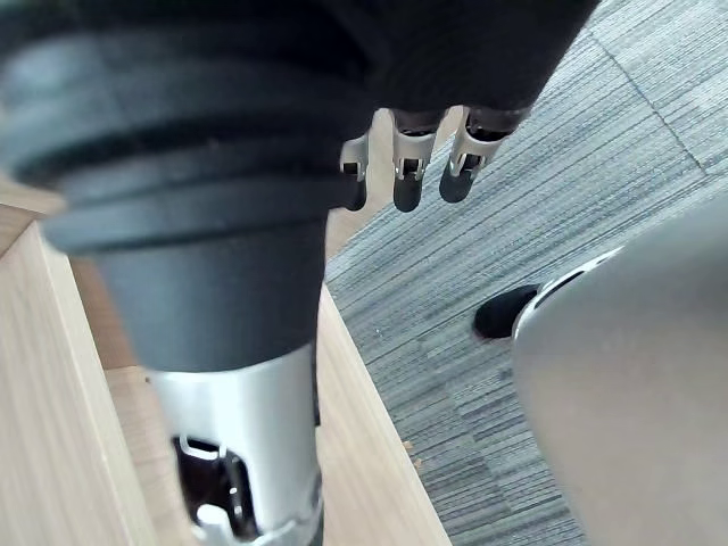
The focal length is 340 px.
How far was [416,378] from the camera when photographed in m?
0.606

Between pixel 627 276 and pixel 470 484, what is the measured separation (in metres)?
0.540

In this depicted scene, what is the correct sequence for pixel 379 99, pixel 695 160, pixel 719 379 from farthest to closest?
pixel 695 160 → pixel 719 379 → pixel 379 99

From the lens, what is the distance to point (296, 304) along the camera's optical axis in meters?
0.057

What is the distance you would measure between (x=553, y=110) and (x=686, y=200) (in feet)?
0.763

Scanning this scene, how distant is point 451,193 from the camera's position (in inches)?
7.72

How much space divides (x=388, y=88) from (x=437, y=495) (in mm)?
656

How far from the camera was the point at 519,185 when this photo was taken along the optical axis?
56.2 cm

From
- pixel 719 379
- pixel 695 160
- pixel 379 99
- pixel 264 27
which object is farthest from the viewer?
pixel 695 160

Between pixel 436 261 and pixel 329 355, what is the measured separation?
0.255m

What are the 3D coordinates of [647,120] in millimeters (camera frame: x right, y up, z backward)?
(433, 247, -496)

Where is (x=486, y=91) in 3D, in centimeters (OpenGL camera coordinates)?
(3.0, 4.4, -7.7)

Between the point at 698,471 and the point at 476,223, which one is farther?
the point at 476,223

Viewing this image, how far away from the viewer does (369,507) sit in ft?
1.808

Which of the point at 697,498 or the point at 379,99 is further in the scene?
the point at 697,498

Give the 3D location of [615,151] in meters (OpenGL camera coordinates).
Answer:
(0.393, 0.203, -0.510)

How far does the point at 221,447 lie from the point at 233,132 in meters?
0.047

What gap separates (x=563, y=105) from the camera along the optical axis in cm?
54.3

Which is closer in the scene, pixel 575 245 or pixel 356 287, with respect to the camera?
pixel 575 245

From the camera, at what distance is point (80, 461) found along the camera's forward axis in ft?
0.632

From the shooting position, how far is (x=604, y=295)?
0.458 ft

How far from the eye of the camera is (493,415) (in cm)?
55.2

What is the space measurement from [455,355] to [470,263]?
160 mm
